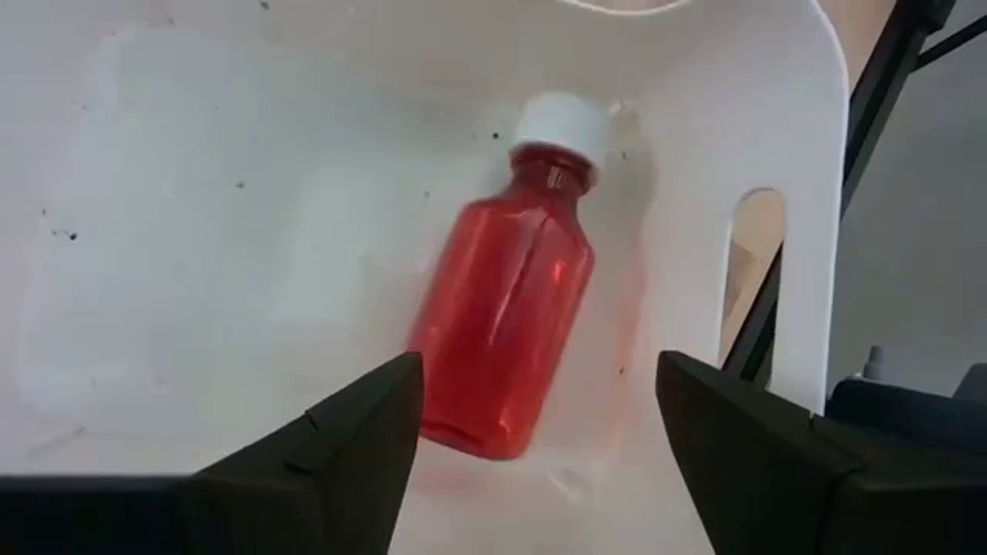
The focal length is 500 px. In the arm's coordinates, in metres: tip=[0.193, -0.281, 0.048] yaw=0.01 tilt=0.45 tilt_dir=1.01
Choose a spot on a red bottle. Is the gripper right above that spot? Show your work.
Red bottle: at (515, 262)
Spot straight below the gripper: (508, 353)
Offset right in the image: about 0.002 m
Offset up in the image: about 0.026 m
Image right, in the arm's axes = (cos(yaw), sin(yaw)) = (cos(0.01), sin(0.01)) = (1.000, 0.010)
Image up, in the arm's axes = (-sin(yaw), cos(yaw)) = (-0.010, 1.000)
Move = offset right * image right + offset up * image up = 0.002 * (1.000, 0.010) + 0.026 * (-0.010, 1.000) = (0.002, 0.026) m
Goal = tip + move = (0.193, -0.281) + (0.002, 0.026) = (0.195, -0.255) m
Distance to move = sqrt(0.002^2 + 0.026^2) = 0.026 m
Lined up (within 0.02 m)? 0.026 >= 0.02, so no
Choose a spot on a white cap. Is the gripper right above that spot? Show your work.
White cap: at (563, 122)
Spot straight below the gripper: (508, 353)
Offset right in the image: about 0.022 m
Offset up in the image: about 0.071 m
Image right, in the arm's axes = (cos(yaw), sin(yaw)) = (cos(0.01), sin(0.01)) = (1.000, 0.010)
Image up, in the arm's axes = (-sin(yaw), cos(yaw)) = (-0.010, 1.000)
Move = offset right * image right + offset up * image up = 0.022 * (1.000, 0.010) + 0.071 * (-0.010, 1.000) = (0.021, 0.071) m
Goal = tip + move = (0.193, -0.281) + (0.021, 0.071) = (0.214, -0.210) m
Distance to move = sqrt(0.021^2 + 0.071^2) = 0.074 m
Lined up (within 0.02 m)? 0.074 >= 0.02, so no
